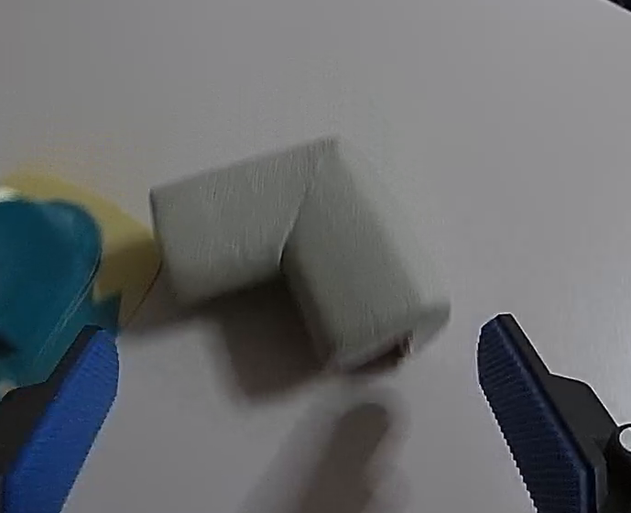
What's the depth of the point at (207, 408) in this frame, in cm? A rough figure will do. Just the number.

14

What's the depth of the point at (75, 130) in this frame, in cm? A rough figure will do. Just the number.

20

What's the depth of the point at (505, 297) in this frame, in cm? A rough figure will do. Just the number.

15

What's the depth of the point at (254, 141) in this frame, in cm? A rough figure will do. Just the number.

19

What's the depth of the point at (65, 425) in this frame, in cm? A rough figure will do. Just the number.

9

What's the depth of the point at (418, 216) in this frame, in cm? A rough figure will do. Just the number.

17

